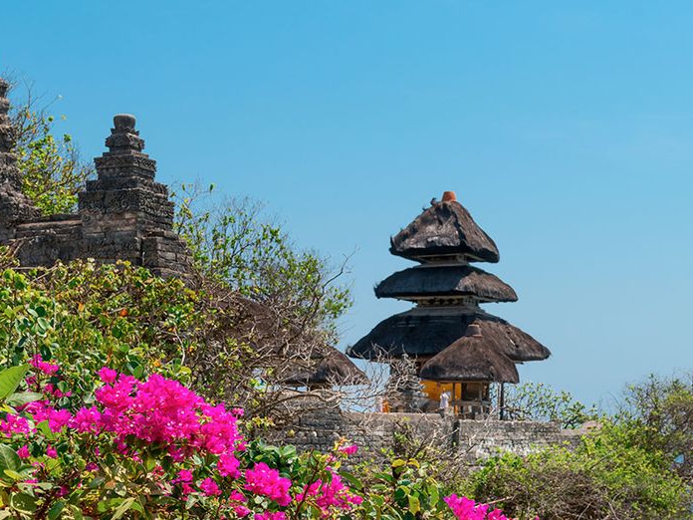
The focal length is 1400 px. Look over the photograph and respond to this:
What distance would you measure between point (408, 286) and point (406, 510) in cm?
2641

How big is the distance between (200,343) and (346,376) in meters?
9.96

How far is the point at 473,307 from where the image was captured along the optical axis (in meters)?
33.3

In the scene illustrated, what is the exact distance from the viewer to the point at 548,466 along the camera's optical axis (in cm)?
1986

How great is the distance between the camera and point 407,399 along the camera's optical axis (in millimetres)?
24255

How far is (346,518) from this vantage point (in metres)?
7.04

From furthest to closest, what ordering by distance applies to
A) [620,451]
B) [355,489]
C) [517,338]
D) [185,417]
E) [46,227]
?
[517,338], [620,451], [46,227], [355,489], [185,417]

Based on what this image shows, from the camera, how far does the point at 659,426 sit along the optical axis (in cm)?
2870

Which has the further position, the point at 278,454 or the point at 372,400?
the point at 372,400

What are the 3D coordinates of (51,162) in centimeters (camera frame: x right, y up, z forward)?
(-661, 217, 3132)

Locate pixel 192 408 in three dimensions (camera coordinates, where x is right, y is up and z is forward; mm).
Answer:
(-696, -674, 6341)

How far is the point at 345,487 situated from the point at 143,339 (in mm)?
6831

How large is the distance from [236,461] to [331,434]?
12061 mm

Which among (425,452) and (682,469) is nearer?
(425,452)

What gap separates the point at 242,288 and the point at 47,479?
16.3 metres

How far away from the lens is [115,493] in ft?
20.5

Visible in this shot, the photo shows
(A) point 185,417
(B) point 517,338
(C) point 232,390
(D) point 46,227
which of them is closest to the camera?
(A) point 185,417

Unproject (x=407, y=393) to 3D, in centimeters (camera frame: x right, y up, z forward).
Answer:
(106, -232, 2436)

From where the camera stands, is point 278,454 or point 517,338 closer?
point 278,454

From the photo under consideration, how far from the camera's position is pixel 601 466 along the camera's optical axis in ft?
69.8

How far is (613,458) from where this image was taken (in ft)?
74.0

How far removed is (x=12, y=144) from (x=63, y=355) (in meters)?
9.73

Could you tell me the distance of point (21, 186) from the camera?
18822 mm
